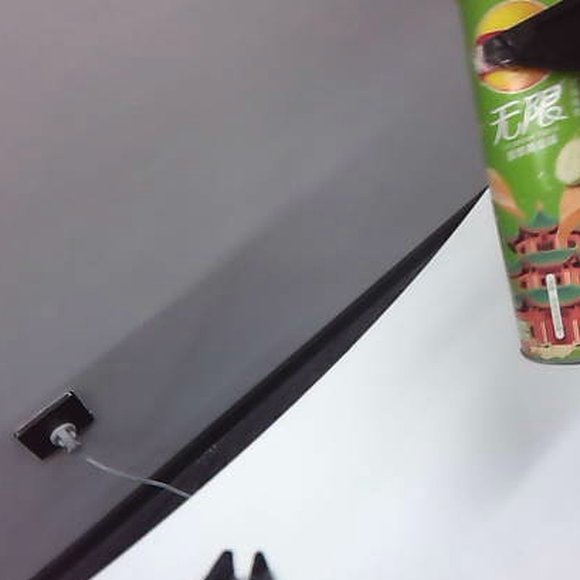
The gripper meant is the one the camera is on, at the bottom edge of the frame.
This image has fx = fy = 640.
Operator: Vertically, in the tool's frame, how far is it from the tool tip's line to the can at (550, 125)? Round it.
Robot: Up 1 cm
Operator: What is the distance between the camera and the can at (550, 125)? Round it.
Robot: 32 cm
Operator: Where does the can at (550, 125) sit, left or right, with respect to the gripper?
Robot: Right
